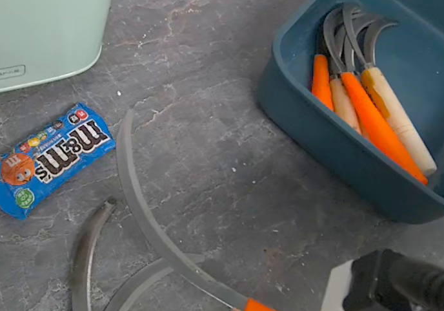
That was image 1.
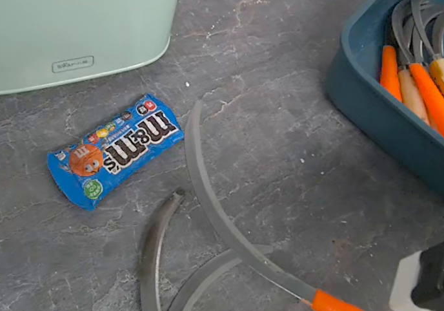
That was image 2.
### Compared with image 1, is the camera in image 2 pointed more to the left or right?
left

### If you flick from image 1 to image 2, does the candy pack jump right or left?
right

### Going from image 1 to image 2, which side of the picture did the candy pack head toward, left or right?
right

